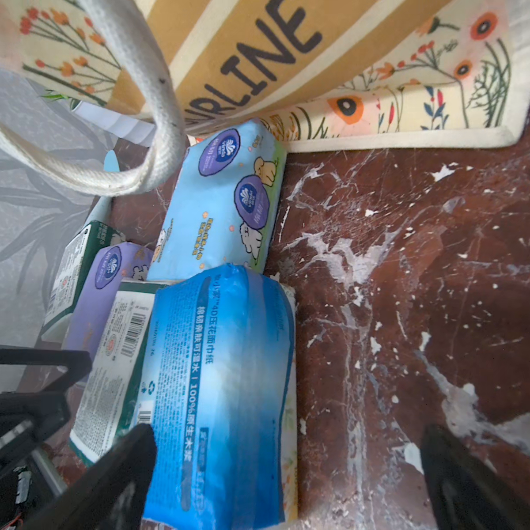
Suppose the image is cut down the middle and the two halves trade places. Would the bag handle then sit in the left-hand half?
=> no
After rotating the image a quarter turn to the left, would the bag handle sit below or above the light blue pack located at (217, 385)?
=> below
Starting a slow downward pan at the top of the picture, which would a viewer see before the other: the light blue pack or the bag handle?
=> the bag handle
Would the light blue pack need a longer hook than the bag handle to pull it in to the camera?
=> yes
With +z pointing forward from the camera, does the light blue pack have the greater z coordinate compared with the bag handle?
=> yes
